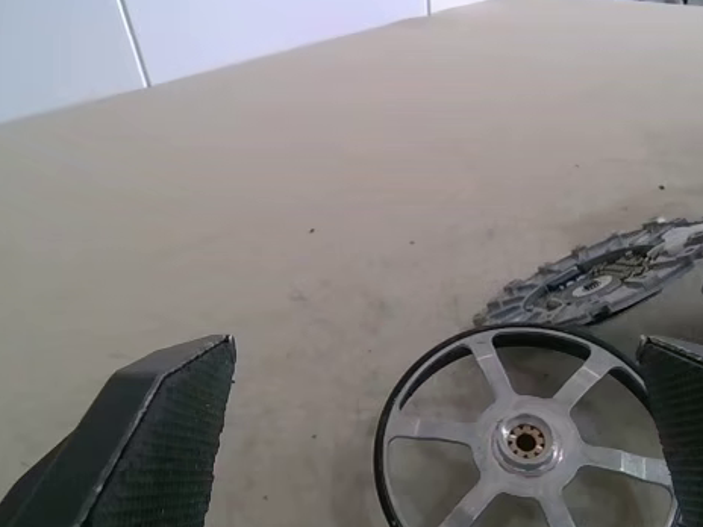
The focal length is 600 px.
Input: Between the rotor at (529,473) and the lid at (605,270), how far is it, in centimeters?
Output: That's roughly 10.4 centimeters.
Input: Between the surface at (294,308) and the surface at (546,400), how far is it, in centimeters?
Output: That's roughly 13.1 centimeters.
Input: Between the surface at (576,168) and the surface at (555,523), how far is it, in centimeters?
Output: That's roughly 26.4 centimeters.
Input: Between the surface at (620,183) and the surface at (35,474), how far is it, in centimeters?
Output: That's roughly 34.9 centimeters.
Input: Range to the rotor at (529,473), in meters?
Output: The depth is 0.171 meters.
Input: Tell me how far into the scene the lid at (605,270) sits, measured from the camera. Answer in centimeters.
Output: Close to 23.9 centimeters.
